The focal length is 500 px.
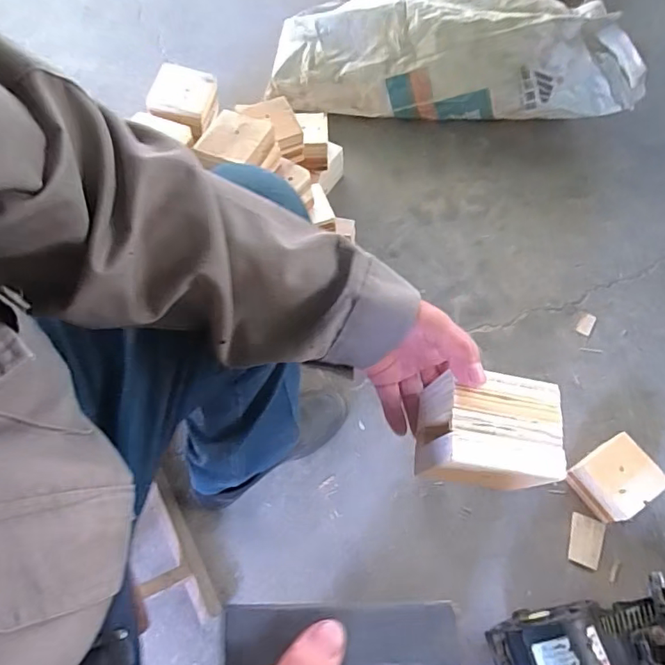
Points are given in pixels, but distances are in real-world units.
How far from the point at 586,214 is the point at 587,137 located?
0.834 feet

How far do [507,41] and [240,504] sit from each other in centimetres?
111.1

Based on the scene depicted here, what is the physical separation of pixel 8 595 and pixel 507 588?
688 millimetres

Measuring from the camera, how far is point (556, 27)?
1.10 meters

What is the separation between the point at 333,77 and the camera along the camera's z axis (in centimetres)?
116.2

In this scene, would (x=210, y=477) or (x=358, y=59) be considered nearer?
(x=210, y=477)

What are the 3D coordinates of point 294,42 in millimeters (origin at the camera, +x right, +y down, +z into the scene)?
(-93, -712, 1217)

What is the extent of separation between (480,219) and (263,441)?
0.70m

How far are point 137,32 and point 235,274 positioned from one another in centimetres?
137.1

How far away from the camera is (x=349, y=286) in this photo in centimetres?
39.4

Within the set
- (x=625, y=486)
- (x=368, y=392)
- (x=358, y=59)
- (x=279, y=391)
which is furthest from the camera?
(x=358, y=59)

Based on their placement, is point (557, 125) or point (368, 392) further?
point (557, 125)

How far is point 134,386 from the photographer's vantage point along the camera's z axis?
450 millimetres

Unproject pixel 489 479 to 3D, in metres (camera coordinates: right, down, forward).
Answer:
(0.133, 0.125, 0.425)

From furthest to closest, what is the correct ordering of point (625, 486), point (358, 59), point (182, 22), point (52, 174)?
point (182, 22)
point (358, 59)
point (625, 486)
point (52, 174)

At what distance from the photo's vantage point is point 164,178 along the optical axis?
0.34 m

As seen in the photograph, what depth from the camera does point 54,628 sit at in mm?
245

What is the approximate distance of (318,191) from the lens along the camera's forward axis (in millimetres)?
905

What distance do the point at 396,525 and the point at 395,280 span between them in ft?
1.60

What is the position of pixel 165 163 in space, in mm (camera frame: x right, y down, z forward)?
(-113, -115, 338)

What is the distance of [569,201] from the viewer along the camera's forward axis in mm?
1102

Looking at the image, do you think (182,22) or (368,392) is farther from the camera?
(182,22)

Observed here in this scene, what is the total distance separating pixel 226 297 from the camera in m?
0.37
